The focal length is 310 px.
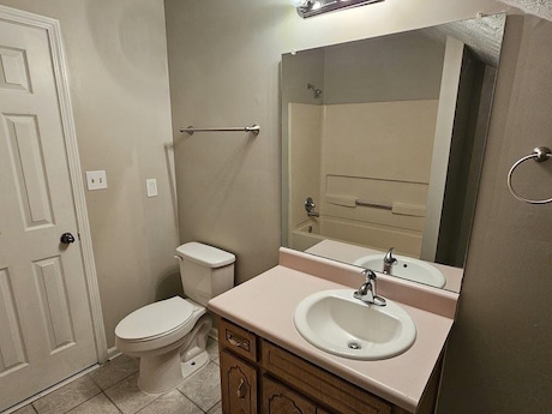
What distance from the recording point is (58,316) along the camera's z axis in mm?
1802

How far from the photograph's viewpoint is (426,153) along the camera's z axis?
122cm

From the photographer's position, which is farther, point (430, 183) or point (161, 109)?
point (161, 109)

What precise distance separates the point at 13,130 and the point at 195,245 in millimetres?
1112

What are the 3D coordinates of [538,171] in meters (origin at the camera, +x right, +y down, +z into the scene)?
(0.83, -0.11, 0.99)

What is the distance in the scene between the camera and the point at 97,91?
6.05 ft

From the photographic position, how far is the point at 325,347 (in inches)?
38.8

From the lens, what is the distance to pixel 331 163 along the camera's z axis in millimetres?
1475

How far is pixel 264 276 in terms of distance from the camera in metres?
1.55

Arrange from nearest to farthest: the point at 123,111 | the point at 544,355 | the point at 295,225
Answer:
the point at 544,355 < the point at 295,225 < the point at 123,111

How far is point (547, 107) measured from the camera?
0.96 meters

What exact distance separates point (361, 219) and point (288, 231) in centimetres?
42

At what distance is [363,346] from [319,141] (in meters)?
0.91

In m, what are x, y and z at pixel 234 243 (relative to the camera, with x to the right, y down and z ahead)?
(-0.26, 0.23, 1.99)

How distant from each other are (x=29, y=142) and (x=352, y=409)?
189 cm

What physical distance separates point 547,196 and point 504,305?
1.33 ft

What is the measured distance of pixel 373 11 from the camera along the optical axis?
126 cm

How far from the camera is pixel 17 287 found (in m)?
1.64

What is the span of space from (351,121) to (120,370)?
202cm

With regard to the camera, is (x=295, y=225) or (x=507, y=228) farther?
(x=295, y=225)

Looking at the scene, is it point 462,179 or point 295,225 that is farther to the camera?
point 295,225

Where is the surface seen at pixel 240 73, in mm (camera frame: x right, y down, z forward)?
(-188, -711, 1734)

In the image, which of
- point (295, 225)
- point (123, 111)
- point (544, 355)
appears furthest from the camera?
point (123, 111)
